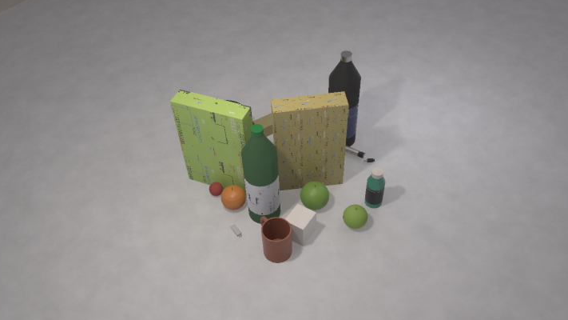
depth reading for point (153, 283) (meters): 1.3
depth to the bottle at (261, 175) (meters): 1.3
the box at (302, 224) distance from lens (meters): 1.3
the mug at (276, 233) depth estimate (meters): 1.3
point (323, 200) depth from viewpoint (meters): 1.4
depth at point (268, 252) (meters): 1.3
